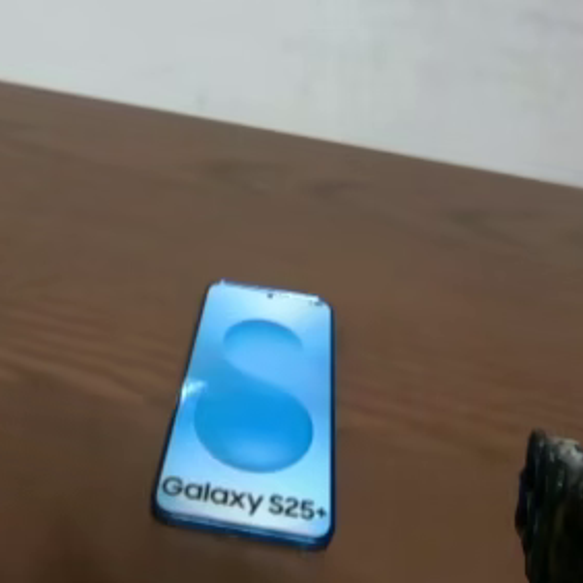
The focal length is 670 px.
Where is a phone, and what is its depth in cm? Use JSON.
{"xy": [244, 482], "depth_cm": 28.0}
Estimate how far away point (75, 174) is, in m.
0.49
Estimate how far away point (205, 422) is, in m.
0.30
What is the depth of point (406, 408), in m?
0.34
